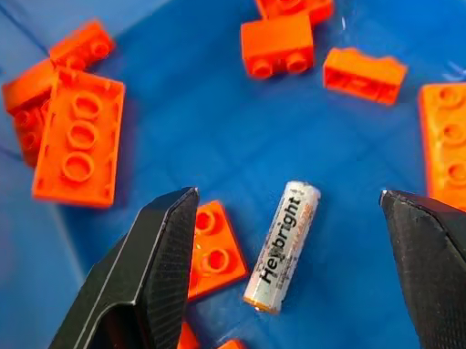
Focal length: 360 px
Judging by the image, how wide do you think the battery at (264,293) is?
approximately 0.013 meters
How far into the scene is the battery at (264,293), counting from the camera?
approximately 0.127 meters
